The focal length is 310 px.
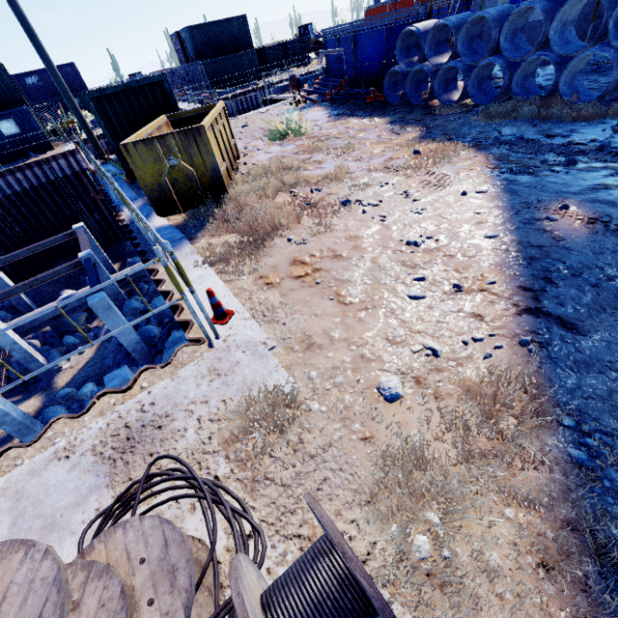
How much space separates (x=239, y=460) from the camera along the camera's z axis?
8.86 ft

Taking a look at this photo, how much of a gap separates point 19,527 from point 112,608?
1745 millimetres

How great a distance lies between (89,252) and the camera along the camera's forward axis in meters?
15.1

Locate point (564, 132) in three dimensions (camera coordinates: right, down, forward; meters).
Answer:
(5.78, -3.99, 6.99)

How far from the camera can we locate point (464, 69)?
966 cm

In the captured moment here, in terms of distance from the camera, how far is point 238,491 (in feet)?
8.26

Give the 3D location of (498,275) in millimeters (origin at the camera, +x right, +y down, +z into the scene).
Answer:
(2377, -417, 3871)

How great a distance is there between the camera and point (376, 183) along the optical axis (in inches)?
274

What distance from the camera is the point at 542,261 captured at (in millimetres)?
3908

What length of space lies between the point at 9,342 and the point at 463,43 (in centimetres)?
2208

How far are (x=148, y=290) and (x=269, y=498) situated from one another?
57.1ft

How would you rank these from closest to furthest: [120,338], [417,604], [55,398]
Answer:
[417,604]
[120,338]
[55,398]

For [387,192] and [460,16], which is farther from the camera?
[460,16]

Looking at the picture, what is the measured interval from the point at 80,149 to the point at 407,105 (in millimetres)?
21908

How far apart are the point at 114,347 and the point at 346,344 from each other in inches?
617

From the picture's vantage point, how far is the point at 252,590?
157 centimetres

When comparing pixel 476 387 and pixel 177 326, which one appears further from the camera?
pixel 177 326

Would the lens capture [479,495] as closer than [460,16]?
Yes

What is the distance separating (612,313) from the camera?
3.15 metres

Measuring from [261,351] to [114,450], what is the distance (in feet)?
5.64

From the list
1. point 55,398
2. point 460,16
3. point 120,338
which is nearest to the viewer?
point 460,16

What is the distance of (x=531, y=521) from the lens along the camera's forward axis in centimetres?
200

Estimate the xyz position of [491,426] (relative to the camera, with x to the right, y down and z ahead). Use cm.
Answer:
(145, 93, 245)
